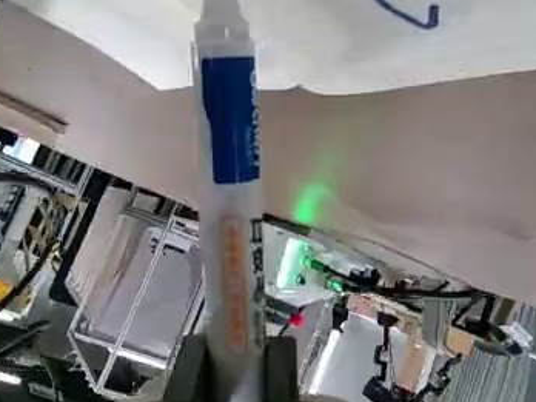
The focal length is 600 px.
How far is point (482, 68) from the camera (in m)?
0.177
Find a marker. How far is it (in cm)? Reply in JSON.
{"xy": [224, 70], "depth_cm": 12.2}
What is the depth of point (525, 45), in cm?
15.7
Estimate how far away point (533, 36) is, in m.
0.152
